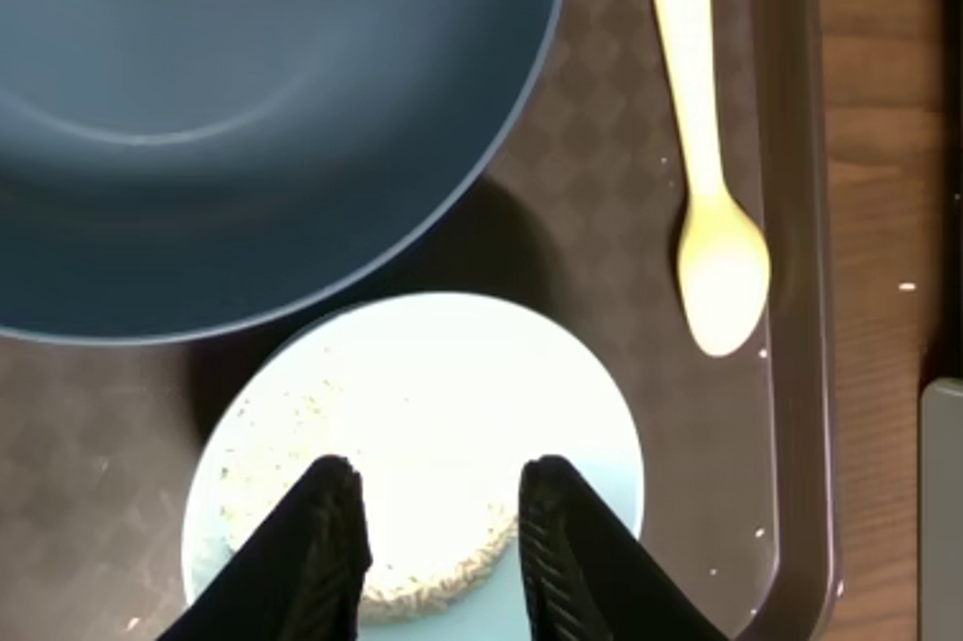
Question: Relative to my fingertips, how far to the side is the spoon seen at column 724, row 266 in cm?
Answer: right: 10 cm

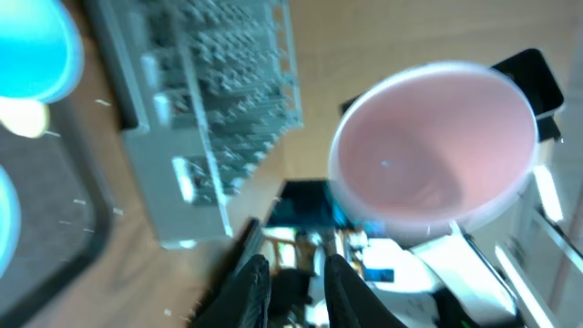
Question: Relative to my fingertips, how far to the side is the light blue cup seen at column 41, row 46 in cm?
Answer: left: 16 cm

